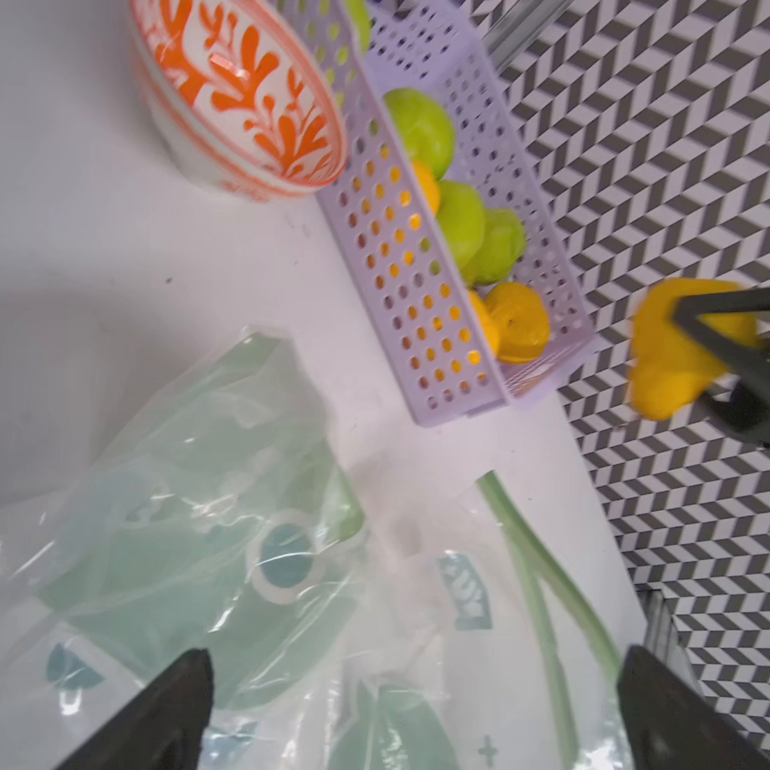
Q: Would a small rightward step of the gripper, as seen by the wrist camera, shrink its side-to-side gap to the pear at <668, 371>?
A: yes
Q: The pear at <668, 371> lands on which side, left or right, if the image is flipped top-to-bottom?
A: right
